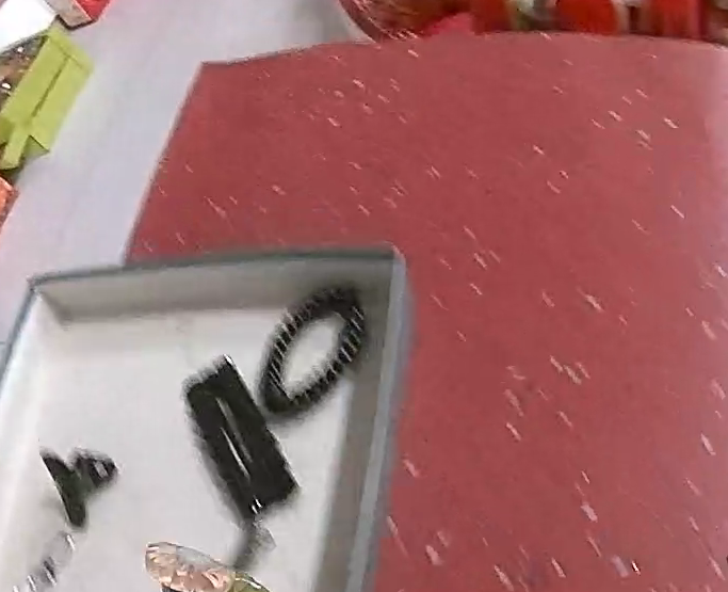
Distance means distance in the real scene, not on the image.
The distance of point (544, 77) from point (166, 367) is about 274 mm.
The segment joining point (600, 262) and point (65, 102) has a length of 1618 mm.
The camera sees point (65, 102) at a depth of 1568 mm.
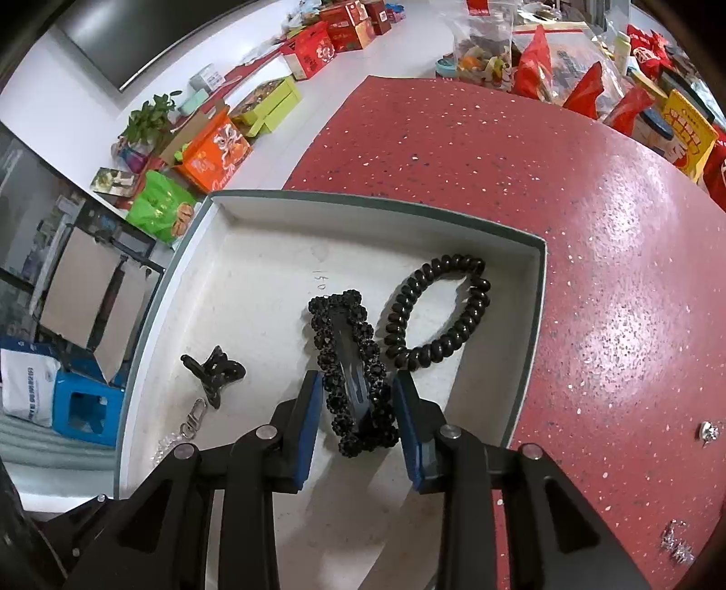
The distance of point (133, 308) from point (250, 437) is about 932 mm.
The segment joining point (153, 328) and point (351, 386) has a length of 140 mm.
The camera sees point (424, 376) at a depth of 126 mm.
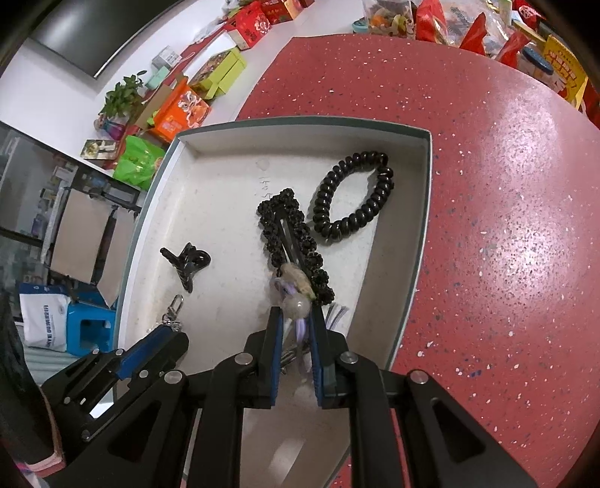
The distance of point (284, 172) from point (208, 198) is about 70 mm.
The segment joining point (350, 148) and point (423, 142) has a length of 49 mm.
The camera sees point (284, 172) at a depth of 160 mm.
